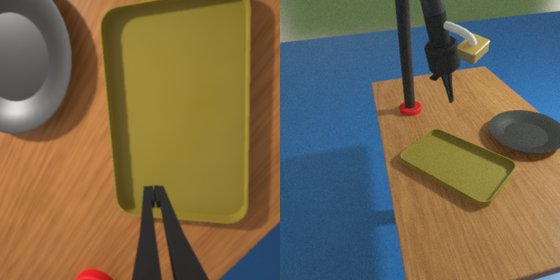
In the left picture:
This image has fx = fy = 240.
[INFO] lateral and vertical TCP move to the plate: 0.22 meters to the left and 0.10 meters up
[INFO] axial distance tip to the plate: 0.27 meters
